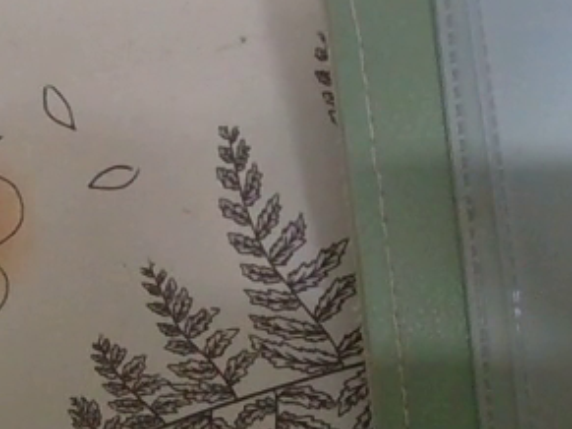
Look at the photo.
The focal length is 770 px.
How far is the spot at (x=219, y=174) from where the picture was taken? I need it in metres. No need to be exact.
~0.10 metres
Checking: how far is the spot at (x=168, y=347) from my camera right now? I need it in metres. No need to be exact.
~0.10 metres
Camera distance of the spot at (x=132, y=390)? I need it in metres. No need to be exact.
~0.10 metres
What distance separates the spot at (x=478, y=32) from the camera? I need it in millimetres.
~95 millimetres
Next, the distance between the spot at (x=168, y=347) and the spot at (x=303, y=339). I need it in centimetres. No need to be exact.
~2 centimetres
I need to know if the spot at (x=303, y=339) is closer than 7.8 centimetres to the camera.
no
